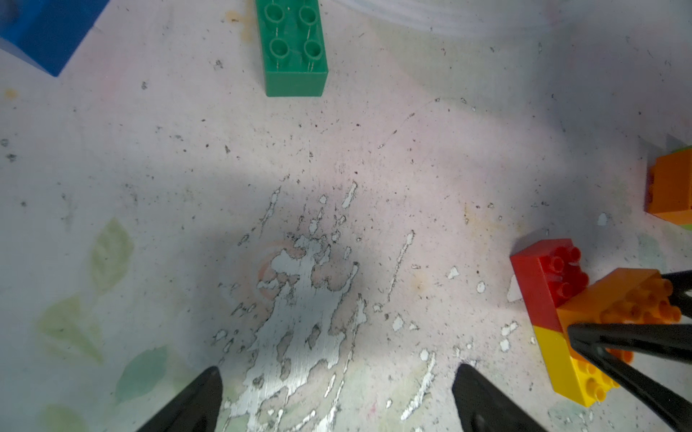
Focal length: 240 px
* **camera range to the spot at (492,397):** 7.3 cm
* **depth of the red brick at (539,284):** 15.3 cm
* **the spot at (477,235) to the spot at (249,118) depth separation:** 2.9 cm
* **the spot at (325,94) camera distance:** 14.3 cm
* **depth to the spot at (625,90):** 20.7 cm
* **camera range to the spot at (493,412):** 6.9 cm
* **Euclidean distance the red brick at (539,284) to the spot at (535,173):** 7.7 cm
